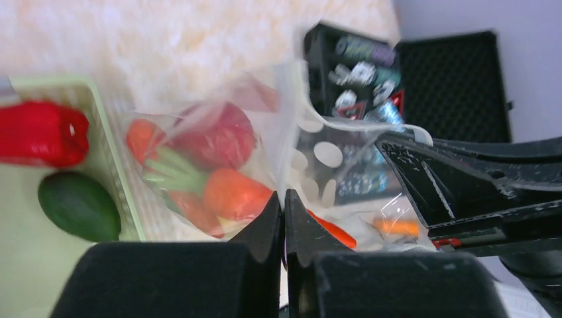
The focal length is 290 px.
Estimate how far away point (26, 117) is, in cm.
27.6
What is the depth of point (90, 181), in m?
0.32
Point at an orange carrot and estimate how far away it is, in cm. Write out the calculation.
Location: (393, 226)
Edges: (374, 226), (418, 228)
Span in pixels = √((418 - 374)² + (228 - 226)²) = 44 px
True span ≈ 9.7 cm
Depth = focal length · true span / span in pixels = 290 · 9.7 / 44 = 63.9 cm
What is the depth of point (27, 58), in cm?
33.3
